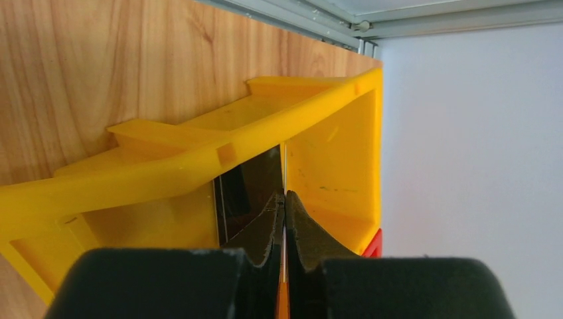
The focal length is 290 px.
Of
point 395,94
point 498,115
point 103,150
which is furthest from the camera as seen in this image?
point 395,94

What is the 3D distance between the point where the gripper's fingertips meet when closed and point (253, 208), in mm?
61

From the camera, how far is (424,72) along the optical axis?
369 mm

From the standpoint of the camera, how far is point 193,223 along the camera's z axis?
6.76 inches

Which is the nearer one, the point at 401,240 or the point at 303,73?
the point at 303,73

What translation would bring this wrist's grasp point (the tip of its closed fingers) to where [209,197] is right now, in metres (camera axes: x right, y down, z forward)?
(-0.047, 0.005, 0.030)

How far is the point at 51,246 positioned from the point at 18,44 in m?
0.075

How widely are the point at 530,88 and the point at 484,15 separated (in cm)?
9.3

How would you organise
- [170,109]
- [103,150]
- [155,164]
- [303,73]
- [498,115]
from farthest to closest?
[498,115]
[303,73]
[170,109]
[103,150]
[155,164]

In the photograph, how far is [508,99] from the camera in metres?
0.321

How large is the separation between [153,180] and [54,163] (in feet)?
0.231

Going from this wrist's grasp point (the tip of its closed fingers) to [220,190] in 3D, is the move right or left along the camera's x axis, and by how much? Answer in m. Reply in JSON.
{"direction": "left", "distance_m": 0.040}

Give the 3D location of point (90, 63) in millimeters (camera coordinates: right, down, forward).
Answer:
(-84, -42, 121)

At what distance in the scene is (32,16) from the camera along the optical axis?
0.105 m

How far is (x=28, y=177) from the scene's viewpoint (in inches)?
4.38

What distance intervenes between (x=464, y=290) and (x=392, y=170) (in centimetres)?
40.6

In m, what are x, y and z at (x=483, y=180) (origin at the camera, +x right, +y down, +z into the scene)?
(0.240, 0.022, 0.346)

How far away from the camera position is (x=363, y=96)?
0.169 metres

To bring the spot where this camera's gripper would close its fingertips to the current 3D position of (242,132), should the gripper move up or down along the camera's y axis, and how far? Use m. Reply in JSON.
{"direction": "up", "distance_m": 0.027}

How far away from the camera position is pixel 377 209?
0.204 m

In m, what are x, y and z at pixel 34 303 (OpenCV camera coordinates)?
(-0.106, 0.059, 0.120)

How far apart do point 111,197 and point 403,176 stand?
0.391 meters

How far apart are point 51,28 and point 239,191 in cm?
12.4

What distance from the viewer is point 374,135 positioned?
7.02 inches

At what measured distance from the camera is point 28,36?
10.5 cm

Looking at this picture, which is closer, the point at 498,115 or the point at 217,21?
the point at 217,21

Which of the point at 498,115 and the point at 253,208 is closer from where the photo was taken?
the point at 253,208
